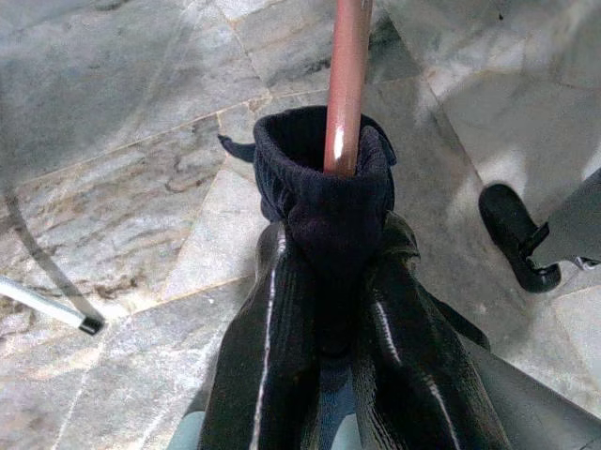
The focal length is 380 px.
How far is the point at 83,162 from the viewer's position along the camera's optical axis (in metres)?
0.744

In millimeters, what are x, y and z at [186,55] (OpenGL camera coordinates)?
(-233, 336, -747)

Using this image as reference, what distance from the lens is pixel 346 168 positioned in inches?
3.10

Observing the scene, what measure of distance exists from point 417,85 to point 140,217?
0.577 m

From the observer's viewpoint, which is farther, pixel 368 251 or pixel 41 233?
pixel 41 233

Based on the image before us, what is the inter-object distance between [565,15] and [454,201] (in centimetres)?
40.8

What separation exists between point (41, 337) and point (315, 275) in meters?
0.846

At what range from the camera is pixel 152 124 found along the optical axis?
73.9cm

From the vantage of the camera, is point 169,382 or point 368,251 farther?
point 169,382

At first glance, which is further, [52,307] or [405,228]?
[52,307]

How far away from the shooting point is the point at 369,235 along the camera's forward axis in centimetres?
7.0

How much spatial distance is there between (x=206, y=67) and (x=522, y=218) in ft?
2.107

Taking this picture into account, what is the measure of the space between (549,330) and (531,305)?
50 mm

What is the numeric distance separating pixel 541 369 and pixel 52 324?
2.907 ft

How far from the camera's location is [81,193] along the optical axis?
0.737m

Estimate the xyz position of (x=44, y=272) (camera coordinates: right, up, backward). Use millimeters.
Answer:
(-501, -91, -727)

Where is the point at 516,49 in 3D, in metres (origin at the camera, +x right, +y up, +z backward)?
(0.392, 0.326, -0.697)

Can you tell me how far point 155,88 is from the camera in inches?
29.40

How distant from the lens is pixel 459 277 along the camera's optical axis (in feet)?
2.168

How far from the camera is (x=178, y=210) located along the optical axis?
71.4 centimetres

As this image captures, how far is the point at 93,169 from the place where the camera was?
29.15 inches
